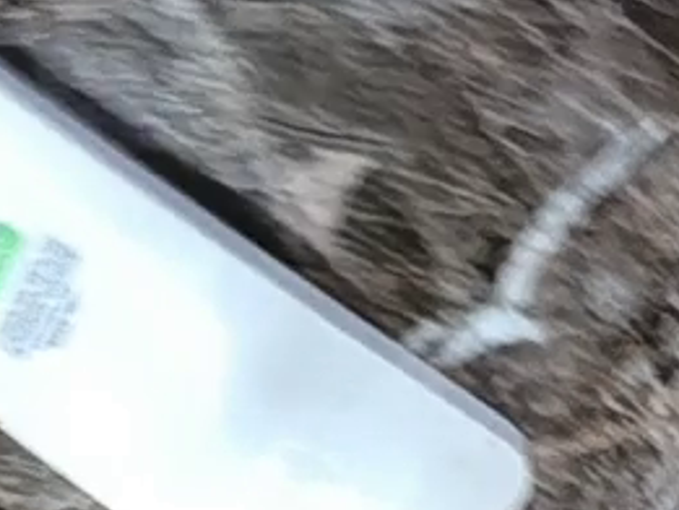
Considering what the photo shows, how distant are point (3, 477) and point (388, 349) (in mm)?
90

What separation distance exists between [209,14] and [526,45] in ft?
0.190

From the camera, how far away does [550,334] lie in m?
0.159

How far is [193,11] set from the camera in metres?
0.158

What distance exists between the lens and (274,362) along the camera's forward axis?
14.9 centimetres

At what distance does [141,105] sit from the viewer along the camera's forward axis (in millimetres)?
162

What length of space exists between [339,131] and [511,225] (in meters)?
0.035

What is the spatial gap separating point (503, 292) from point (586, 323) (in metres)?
0.017

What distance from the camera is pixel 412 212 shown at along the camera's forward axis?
15.9cm

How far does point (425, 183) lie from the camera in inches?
6.22

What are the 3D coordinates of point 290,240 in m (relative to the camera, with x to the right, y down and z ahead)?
(-0.009, -0.003, 0.162)

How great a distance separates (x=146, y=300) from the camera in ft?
0.489

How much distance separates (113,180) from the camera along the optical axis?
148 mm

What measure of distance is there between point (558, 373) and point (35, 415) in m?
0.096

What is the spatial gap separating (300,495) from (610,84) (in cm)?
9.0

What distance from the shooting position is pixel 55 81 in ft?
0.536

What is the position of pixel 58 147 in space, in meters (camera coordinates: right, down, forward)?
(-0.049, -0.018, 0.148)

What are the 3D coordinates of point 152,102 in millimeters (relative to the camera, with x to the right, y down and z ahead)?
(-35, -28, 162)
